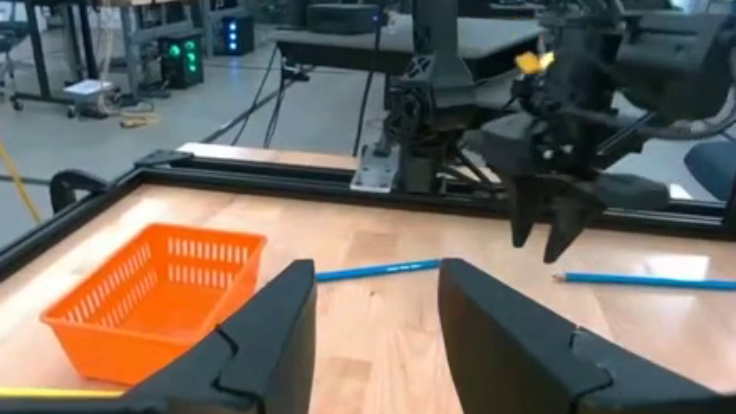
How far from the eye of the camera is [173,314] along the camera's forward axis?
450mm

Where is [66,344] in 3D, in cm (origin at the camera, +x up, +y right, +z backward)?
(-9.3, -20.4, -35.5)

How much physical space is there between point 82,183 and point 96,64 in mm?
4360

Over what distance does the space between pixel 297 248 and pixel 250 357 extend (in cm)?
50.1

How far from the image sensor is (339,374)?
0.396 meters

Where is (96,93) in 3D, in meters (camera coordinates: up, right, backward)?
(0.852, -2.033, -3.892)

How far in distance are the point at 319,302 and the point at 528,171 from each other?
208 millimetres

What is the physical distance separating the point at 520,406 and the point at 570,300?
45.7 centimetres

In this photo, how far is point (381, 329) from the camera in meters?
0.447

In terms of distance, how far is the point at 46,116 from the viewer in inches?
152.57

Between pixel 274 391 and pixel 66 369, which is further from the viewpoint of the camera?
pixel 66 369

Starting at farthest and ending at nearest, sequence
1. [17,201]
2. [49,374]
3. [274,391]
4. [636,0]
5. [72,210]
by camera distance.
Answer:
[17,201]
[72,210]
[636,0]
[49,374]
[274,391]

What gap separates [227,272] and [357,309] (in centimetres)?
11.9

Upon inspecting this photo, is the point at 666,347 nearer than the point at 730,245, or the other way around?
the point at 666,347

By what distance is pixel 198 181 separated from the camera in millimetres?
694

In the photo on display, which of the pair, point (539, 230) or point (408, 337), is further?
point (539, 230)

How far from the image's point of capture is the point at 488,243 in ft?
1.944

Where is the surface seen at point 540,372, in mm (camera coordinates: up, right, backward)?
(-20, 21, -68)

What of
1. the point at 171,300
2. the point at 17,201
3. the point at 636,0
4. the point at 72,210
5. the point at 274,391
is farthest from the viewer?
the point at 17,201

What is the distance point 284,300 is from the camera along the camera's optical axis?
0.084m

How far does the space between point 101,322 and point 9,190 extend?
2846mm

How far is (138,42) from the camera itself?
4379mm

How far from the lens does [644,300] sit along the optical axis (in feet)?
1.654
